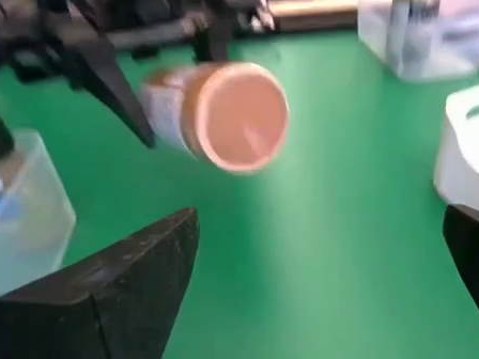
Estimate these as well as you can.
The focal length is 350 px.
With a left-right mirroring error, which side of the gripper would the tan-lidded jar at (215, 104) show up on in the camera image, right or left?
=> right
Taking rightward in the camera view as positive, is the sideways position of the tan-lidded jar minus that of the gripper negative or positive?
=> negative
